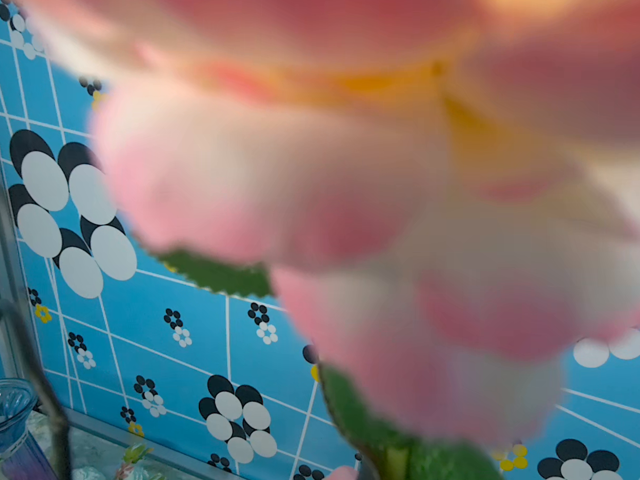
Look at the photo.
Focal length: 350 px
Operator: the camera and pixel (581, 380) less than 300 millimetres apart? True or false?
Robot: False
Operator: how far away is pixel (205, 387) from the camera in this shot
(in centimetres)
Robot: Approximately 67.2 centimetres
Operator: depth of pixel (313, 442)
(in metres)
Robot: Approximately 0.620 metres
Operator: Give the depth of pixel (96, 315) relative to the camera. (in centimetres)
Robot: Approximately 71.7 centimetres
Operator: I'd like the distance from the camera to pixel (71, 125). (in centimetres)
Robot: Approximately 61.5 centimetres
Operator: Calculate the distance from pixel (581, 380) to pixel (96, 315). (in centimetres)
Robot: Approximately 80.5 centimetres
